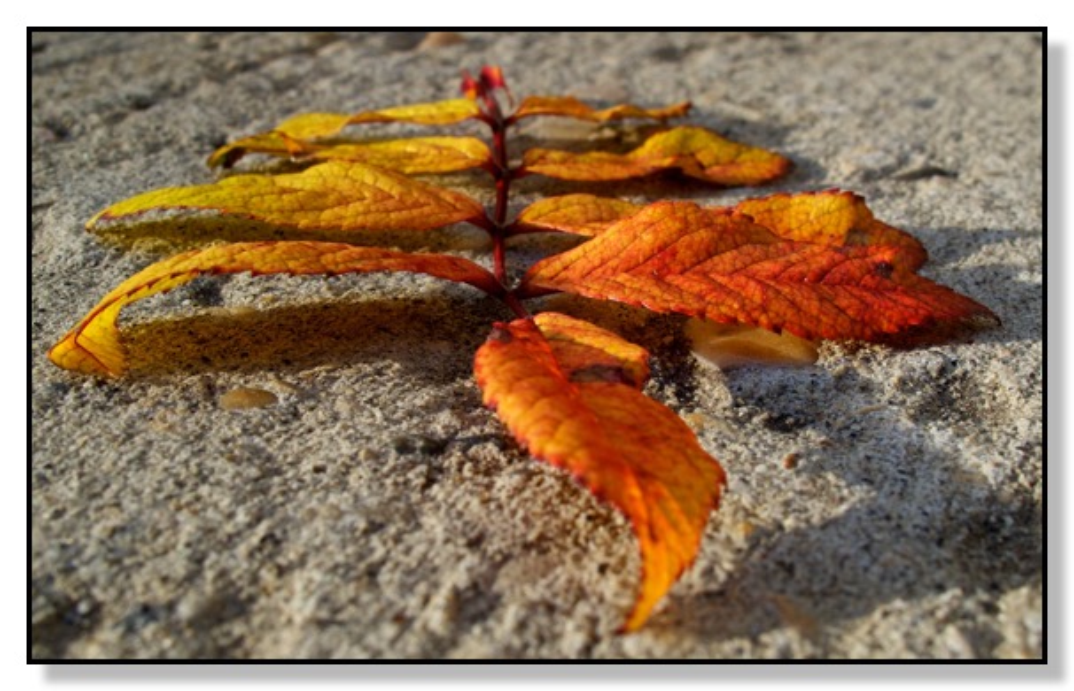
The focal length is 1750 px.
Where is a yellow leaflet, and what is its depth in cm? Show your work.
Pixel: (240, 259)
Edges: (48, 355), (484, 270)
Size in pixels = sqrt((484 - 48)^2 + (355 - 270)^2) = 444 px
Real size ≈ 5.7 cm
Depth = focal length * real size / size in pixels = 1750 * 5.7 / 444 = 22.5 cm
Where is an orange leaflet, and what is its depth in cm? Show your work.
Pixel: (750, 277)
Edges: (537, 263), (991, 316)
Size in pixels = sqrt((991 - 537)^2 + (316 - 263)^2) = 457 px
Real size ≈ 6.1 cm
Depth = focal length * real size / size in pixels = 1750 * 6.1 / 457 = 23.4 cm
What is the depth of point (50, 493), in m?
0.213
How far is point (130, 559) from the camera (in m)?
0.203
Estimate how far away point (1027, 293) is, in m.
0.264
